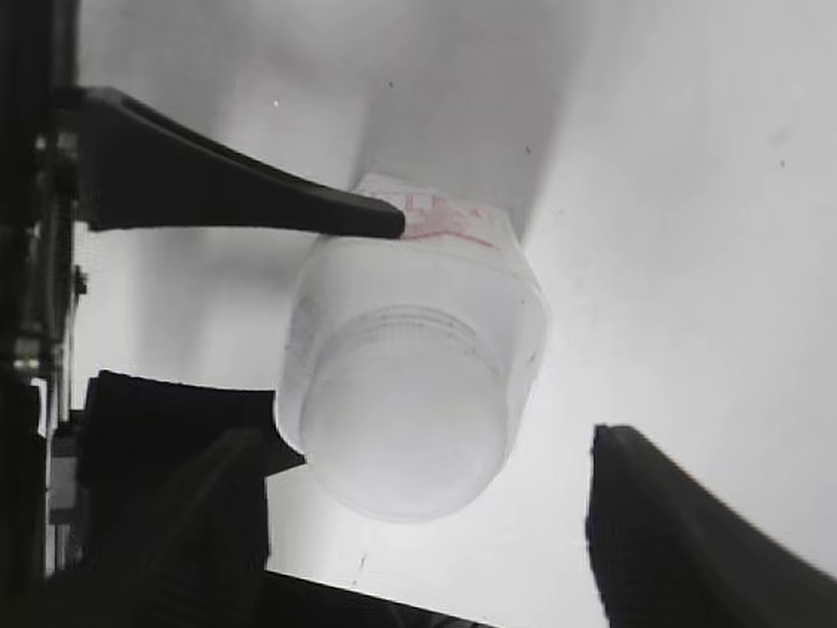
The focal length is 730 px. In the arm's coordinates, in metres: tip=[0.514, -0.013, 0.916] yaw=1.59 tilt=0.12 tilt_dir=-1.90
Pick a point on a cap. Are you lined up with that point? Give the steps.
Cap: at (401, 431)
Going straight down, the gripper lands at: (435, 446)
Gap right in the image ≈ -0.006 m
Gap up in the image ≈ 0.003 m
Image right, in the arm's axes = (cos(yaw), sin(yaw)) = (cos(1.59), sin(1.59)) = (-0.019, 1.000)
Image up, in the arm's axes = (-sin(yaw), cos(yaw)) = (-1.000, -0.019)
Move = gap right × image right + gap up × image up = -0.006 × (-0.019, 1.000) + 0.003 × (-1.000, -0.019) = (-0.003, -0.006) m
New position = tip + move = (0.514, -0.013) + (-0.003, -0.006) = (0.511, -0.019) m
Distance to move = √((-0.003)² + (-0.006)²) = 0.007 m
Lined up (within 0.02 m)? 0.007 < 0.02, so yes
